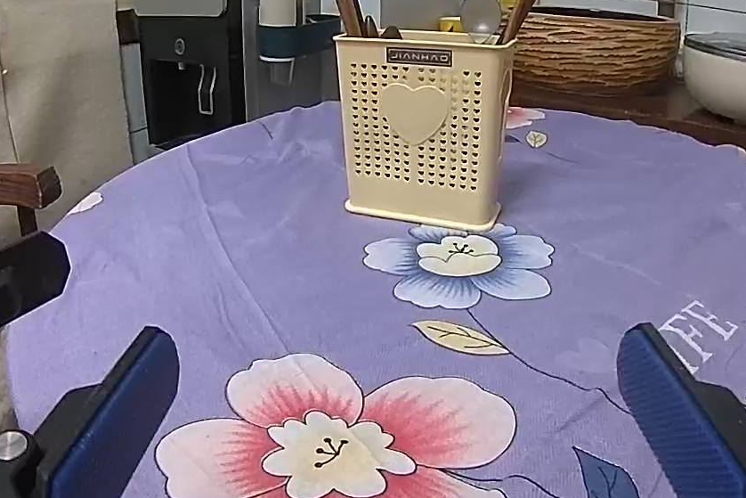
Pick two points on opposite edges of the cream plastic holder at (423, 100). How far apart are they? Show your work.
True size ≈ 13.4 cm
Edge pixels: (342, 120), (503, 135)
Size in the image = √((503 − 342)² + (135 − 120)²) = 162 px
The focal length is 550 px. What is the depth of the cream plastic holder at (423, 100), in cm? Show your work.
Distance = focal length × true size / size in the image = 550 × 13.4 / 162 = 45.5 cm
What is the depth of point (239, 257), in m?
0.405
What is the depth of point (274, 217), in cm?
47.5
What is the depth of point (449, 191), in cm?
45.0
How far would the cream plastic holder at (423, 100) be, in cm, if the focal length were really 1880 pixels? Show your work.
Distance = focal length × true size / size in the image = 1880 × 13.4 / 162 = 155.5 cm
